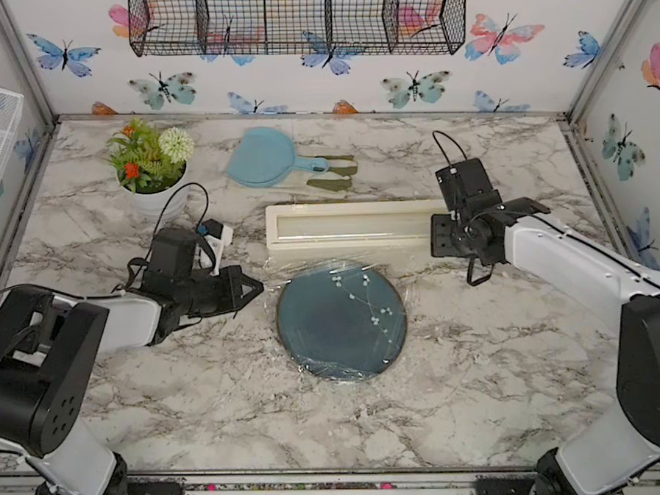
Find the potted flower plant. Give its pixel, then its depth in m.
(151, 166), 0.904 m
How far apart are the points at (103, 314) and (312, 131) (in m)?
0.772
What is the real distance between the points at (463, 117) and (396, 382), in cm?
63.2
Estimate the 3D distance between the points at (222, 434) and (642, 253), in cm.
84.1
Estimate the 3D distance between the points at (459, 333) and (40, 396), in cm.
67.7
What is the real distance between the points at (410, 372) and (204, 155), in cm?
58.9
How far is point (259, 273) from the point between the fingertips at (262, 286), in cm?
6.7
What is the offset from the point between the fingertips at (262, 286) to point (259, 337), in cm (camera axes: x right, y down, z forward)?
-0.4, 8.3, -1.1
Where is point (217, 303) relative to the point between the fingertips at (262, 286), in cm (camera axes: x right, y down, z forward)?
-6.4, 0.6, -9.1
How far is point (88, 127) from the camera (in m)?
1.215
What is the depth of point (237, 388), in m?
0.865
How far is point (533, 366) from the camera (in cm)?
88.6
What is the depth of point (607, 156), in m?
1.164
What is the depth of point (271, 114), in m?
1.268
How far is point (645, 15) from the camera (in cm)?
103.2
